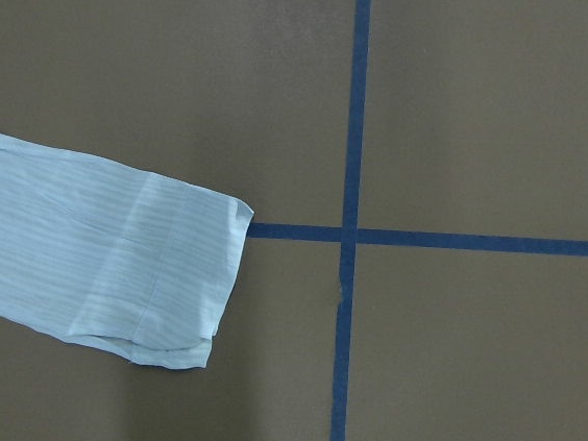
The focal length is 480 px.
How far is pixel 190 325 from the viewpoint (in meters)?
0.313

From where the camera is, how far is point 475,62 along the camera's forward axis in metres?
0.325

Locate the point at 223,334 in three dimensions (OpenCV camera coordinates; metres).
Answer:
(-0.047, 0.076, 0.323)

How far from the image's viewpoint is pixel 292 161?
12.76 inches

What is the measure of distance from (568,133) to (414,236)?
0.406ft

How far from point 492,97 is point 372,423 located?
231 mm

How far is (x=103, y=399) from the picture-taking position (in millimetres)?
322

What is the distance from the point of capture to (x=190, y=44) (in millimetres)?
325

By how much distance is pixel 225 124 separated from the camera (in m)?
0.324

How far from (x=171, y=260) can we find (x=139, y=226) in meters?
0.031

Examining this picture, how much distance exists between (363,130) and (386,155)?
2.3 centimetres

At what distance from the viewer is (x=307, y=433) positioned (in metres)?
0.321

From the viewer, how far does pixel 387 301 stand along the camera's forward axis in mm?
322

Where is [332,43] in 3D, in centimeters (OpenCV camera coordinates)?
(2.6, -12.0, 32.5)

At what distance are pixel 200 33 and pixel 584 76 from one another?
0.260m

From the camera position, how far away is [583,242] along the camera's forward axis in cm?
32.3

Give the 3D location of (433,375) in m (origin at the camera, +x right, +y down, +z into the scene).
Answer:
(0.092, 0.102, 0.321)

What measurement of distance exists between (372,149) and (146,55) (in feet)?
0.546
